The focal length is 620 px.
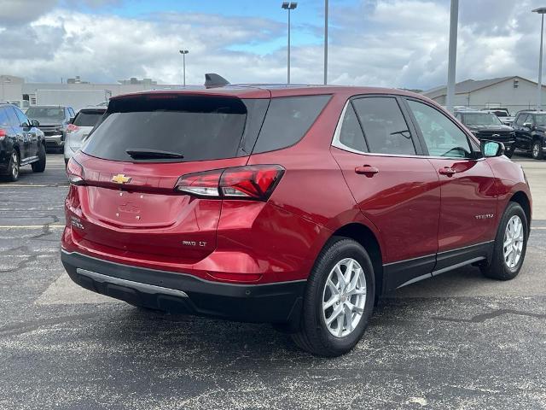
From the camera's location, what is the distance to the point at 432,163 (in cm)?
470

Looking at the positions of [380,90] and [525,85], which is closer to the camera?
[380,90]

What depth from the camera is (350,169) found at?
12.9ft

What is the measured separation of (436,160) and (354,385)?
200cm

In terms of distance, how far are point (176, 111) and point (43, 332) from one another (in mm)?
1908

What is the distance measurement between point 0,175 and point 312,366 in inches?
469

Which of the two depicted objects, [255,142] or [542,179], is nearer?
[255,142]

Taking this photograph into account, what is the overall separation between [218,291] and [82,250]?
1091mm

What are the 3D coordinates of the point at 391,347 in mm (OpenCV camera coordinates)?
(791, 951, 4141)

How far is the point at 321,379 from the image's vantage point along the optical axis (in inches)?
143

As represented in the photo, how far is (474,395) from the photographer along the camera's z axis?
343 cm

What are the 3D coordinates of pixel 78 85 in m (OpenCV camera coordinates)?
(-18.57, -11.34, 58.91)

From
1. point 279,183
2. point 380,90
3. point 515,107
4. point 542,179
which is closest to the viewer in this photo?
point 279,183

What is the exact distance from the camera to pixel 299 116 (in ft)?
12.6

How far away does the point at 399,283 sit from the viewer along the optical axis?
4453 millimetres

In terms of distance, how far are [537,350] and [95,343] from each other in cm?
294

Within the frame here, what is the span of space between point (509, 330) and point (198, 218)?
2502 millimetres

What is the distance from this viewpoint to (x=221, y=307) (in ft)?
11.2

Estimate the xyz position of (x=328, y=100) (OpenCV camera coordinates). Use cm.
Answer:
(37, -69, 405)

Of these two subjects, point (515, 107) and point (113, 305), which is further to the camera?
point (515, 107)

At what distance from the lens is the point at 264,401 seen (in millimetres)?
3352

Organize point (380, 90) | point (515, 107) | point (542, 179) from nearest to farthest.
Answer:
point (380, 90), point (542, 179), point (515, 107)

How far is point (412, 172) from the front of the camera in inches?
175
